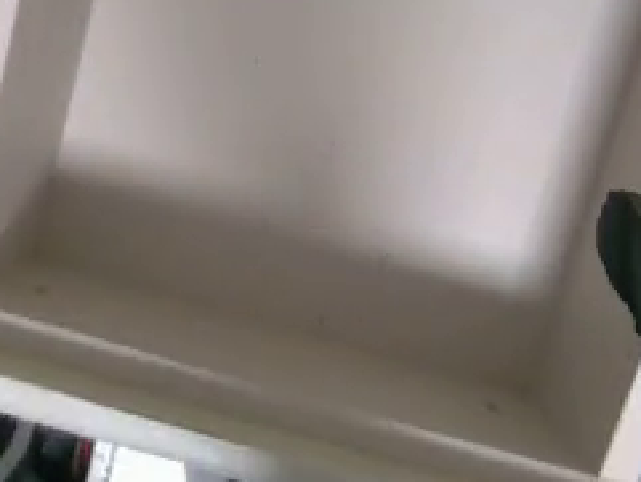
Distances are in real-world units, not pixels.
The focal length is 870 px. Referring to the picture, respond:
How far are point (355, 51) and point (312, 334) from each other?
0.178 m

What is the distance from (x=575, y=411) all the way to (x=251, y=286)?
0.664ft

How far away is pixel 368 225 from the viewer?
55.2 centimetres

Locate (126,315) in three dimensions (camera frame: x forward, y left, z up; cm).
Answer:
(48.6, 11.2, -4.3)

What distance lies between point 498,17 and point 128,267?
0.276 m

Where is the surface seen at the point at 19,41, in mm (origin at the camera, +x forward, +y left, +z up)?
(410, 148, 98)

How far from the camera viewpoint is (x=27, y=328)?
1.353ft

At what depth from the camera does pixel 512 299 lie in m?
0.562

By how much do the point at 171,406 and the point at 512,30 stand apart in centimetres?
30.9

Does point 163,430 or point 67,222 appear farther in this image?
point 67,222

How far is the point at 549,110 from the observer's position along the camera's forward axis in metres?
0.549

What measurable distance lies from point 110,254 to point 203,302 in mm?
67

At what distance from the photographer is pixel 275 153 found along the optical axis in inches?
21.38

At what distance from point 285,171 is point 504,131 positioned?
0.136 metres

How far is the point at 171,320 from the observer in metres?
0.499

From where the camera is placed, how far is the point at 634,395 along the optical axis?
0.435 meters

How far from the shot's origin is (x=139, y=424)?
0.383m

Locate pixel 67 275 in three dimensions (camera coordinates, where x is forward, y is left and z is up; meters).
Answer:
(0.523, 0.157, -0.022)

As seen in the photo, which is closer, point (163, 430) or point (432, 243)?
point (163, 430)

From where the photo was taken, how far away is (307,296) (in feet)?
1.820
